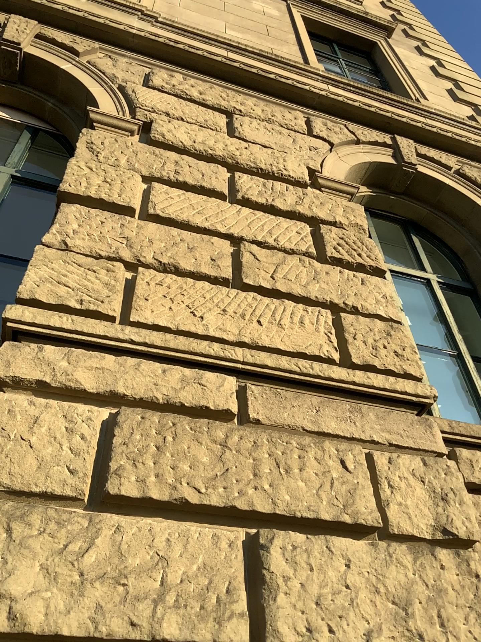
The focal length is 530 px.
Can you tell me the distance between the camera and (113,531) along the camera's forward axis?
80.4 inches

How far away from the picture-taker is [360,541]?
235cm

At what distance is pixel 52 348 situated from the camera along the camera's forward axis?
2.59 metres

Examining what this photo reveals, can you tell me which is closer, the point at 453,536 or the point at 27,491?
the point at 27,491

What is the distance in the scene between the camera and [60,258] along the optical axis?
303 centimetres

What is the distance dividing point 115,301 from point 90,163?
1388 mm

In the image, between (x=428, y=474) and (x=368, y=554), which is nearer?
(x=368, y=554)

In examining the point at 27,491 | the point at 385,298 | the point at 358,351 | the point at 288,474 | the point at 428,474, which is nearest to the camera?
the point at 27,491

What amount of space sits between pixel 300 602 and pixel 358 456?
0.83m

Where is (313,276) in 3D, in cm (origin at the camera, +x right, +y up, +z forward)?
(51, 27, 370)

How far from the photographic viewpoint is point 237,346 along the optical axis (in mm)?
3004

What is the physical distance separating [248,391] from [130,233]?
4.32 ft

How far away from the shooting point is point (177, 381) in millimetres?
2656

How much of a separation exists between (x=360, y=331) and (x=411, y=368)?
38 centimetres

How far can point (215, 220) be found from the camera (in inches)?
150

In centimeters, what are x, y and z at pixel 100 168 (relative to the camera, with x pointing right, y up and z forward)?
(-100, 105, 381)

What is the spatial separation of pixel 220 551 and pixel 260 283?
176 cm

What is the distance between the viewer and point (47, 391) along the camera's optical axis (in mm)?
2467

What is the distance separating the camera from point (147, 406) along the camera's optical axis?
2502 millimetres

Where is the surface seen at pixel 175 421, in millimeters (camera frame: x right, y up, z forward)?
(-298, -495, 2480)

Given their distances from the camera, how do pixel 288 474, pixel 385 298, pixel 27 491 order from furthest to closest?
pixel 385 298 → pixel 288 474 → pixel 27 491

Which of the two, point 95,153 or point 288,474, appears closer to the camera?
point 288,474

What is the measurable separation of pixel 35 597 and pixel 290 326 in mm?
1980
